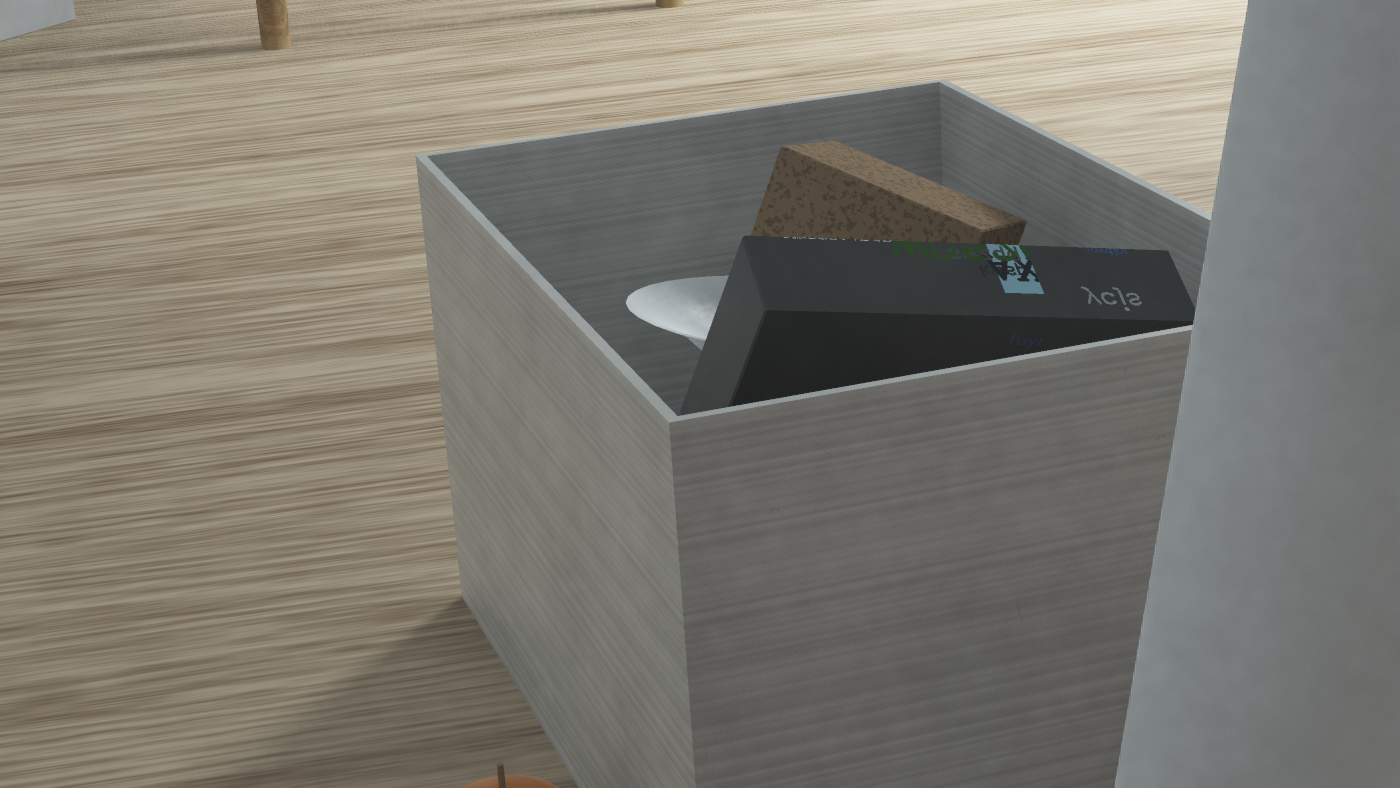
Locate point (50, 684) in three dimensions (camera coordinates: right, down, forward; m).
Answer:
(-0.298, 0.133, 1.199)

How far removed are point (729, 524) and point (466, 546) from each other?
38.4 cm

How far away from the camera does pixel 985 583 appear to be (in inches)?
35.49

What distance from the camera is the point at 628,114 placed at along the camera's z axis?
2.136 metres

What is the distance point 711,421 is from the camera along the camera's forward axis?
0.849 metres

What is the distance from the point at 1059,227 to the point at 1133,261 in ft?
0.521

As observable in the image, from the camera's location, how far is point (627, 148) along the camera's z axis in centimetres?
121.2

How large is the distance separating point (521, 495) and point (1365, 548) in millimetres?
552

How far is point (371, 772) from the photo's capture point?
1.099 meters

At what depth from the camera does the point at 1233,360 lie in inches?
23.01

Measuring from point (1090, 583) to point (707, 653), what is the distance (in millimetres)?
141

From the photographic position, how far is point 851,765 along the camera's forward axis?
907 mm

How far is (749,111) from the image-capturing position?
1.226m

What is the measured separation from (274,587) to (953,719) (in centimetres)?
47.6

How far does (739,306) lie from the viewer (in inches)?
37.27

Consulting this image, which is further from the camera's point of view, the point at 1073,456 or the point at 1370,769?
the point at 1073,456

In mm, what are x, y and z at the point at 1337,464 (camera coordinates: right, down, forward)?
(140, 16, 575)

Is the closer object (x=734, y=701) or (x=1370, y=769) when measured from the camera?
(x=1370, y=769)

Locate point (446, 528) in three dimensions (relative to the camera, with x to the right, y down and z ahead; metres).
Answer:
(-0.130, 0.069, 1.342)

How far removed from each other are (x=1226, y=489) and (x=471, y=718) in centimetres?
60.2
